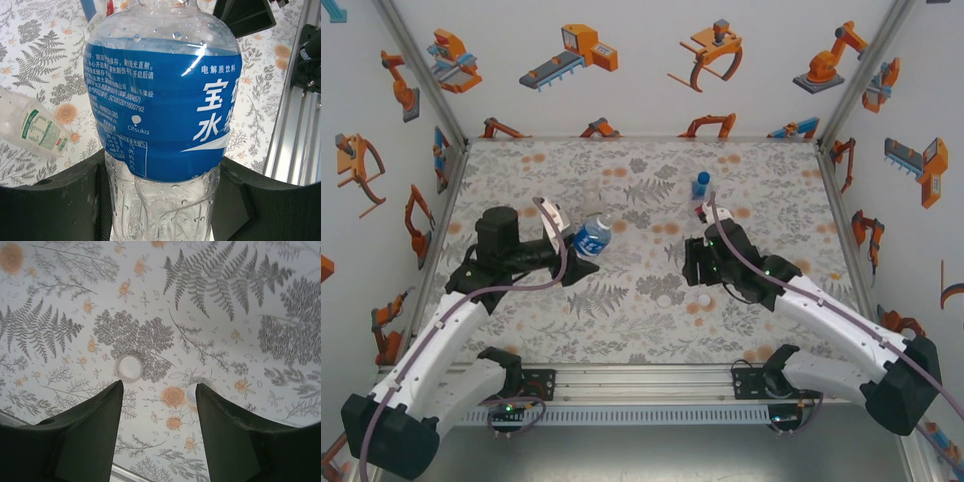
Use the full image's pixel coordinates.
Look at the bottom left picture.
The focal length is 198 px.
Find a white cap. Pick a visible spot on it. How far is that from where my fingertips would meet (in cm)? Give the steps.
Where the fingertips would meet: pixel (159, 386), depth ~ 14.9 cm
White cap: pixel (129, 366), depth ~ 28.4 cm
Ahead = object depth - fingertip depth = 28.4 - 14.9 = 13.5 cm
Right of the fingertips ~ -4.5 cm
Down from the fingertips ~ -1.0 cm
Total distance = sqrt(ahead**2 + right**2 + down**2) = sqrt(13.5**2 + (-4.5)**2 + (-1.0)**2) = 14.3 cm
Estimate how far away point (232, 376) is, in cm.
25.8
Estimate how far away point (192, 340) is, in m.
0.265
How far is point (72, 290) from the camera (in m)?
0.293
